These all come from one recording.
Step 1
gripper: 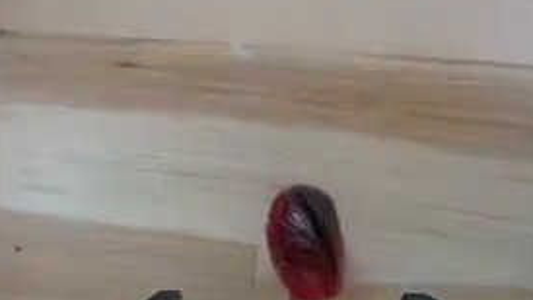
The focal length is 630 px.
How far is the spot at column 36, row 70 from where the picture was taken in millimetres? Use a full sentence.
From the lens, the spot at column 36, row 70 is about 153 mm away.
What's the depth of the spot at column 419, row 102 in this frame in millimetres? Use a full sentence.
The spot at column 419, row 102 has a depth from the camera of 136 mm.
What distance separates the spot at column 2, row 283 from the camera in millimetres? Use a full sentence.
The z-distance from the camera to the spot at column 2, row 283 is 160 mm.
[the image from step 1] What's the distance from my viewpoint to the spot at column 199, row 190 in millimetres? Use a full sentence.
The spot at column 199, row 190 has a depth from the camera of 147 mm.
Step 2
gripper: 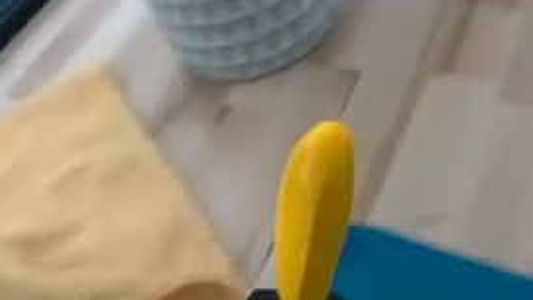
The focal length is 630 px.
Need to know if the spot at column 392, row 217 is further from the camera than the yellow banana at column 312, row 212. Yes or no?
Yes.
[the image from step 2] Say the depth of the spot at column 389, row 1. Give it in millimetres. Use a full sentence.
The depth of the spot at column 389, row 1 is 475 mm.
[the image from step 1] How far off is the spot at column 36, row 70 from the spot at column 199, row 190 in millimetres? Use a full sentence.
The spot at column 199, row 190 and the spot at column 36, row 70 sit about 50 mm from each other.
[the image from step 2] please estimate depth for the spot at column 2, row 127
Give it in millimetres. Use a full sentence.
The camera sees the spot at column 2, row 127 at a depth of 493 mm.
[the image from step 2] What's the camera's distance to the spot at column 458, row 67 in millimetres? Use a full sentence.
The spot at column 458, row 67 appears at a camera distance of 405 mm.
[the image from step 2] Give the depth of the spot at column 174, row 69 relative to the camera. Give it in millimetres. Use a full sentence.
The depth at the spot at column 174, row 69 is 488 mm.
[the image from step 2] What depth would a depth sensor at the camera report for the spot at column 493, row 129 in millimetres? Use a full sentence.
The camera is separated from the spot at column 493, row 129 by 362 mm.
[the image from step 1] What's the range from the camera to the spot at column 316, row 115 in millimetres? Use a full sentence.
The camera's distance to the spot at column 316, row 115 comes out to 140 mm.
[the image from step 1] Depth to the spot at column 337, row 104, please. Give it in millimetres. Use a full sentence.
In camera coordinates, the spot at column 337, row 104 has a depth of 139 mm.
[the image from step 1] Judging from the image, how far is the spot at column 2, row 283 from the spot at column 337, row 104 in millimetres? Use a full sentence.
Measured in 3D, the distance from the spot at column 2, row 283 to the spot at column 337, row 104 is 98 mm.
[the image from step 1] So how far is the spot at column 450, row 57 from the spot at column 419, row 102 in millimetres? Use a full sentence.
Measured point to point, the spot at column 450, row 57 and the spot at column 419, row 102 are 11 mm apart.
